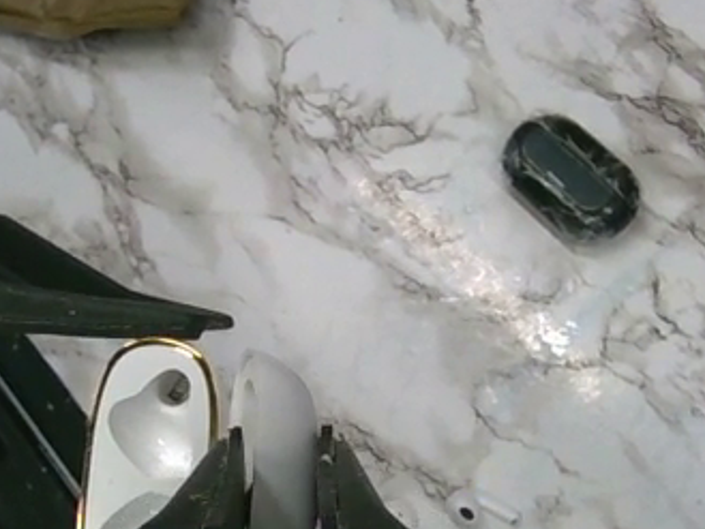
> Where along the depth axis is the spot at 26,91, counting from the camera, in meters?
0.503 meters
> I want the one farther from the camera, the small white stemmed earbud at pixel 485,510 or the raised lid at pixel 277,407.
the small white stemmed earbud
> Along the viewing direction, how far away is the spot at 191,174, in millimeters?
456 millimeters
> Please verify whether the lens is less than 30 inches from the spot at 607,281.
yes
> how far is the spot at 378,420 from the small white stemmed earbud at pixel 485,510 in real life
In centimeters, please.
6.4 centimeters
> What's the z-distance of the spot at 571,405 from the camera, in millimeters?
370 millimeters
